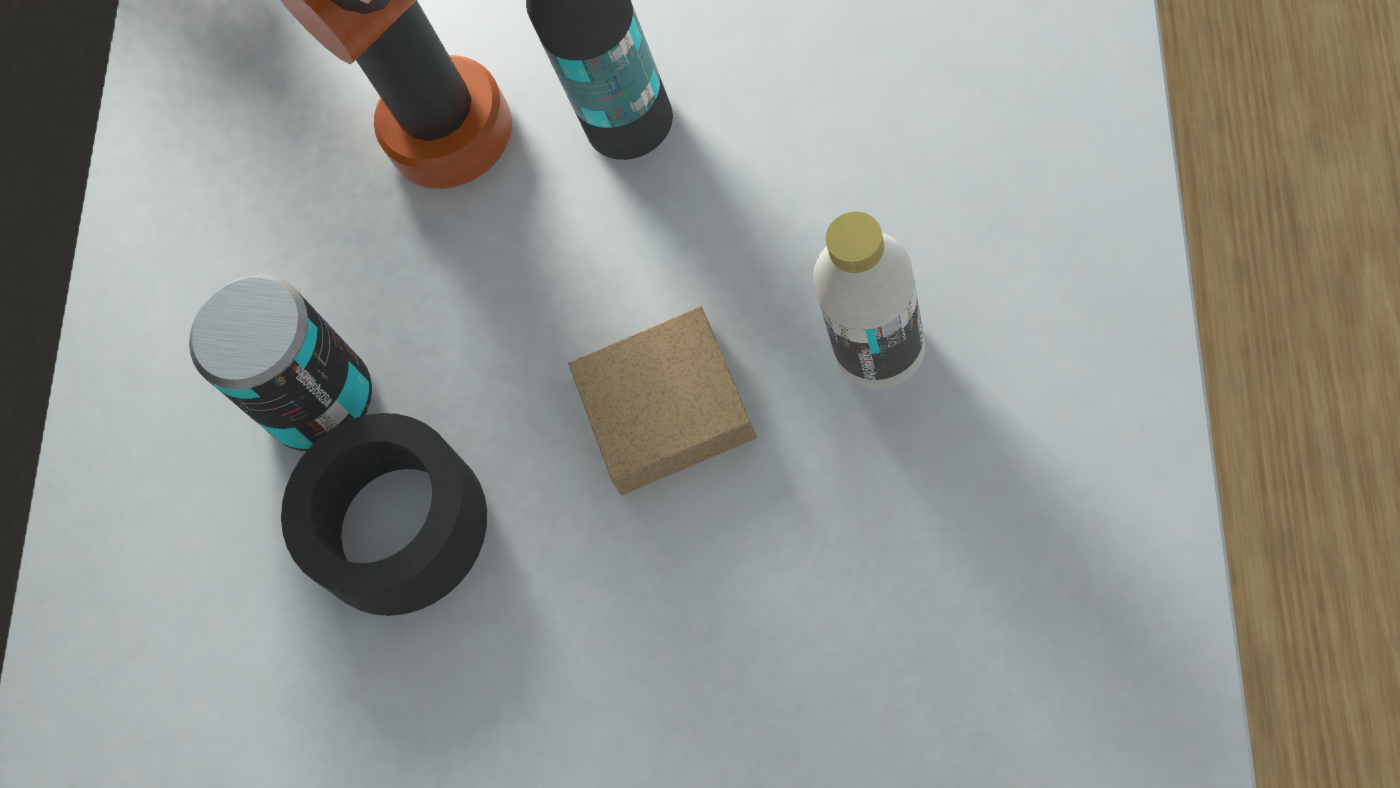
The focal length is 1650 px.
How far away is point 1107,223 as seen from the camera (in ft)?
3.301

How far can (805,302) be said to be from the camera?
3.364 feet

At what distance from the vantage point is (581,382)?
3.298 feet

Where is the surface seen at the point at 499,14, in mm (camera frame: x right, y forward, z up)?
(-141, 1160, 266)

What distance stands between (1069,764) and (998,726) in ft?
0.138

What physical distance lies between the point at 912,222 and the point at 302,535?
1.370 ft

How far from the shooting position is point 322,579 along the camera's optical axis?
96.3 cm

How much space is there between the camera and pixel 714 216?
106.2cm

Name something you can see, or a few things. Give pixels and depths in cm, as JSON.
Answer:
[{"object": "can", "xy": [278, 360], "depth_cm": 95.4}, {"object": "bottle", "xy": [869, 303], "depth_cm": 89.7}]

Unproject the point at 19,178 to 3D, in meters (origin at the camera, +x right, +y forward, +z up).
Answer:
(-0.567, 1.377, 0.179)

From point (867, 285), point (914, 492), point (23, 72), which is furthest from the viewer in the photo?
point (23, 72)

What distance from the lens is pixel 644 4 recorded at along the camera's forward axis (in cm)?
113.9

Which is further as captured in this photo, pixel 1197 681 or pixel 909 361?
pixel 909 361

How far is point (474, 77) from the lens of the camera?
1.099m

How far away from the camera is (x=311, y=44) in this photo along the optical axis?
1.183 meters

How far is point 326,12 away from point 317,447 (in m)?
0.256

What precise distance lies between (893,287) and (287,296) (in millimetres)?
354

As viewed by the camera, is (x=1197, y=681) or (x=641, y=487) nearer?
(x=1197, y=681)
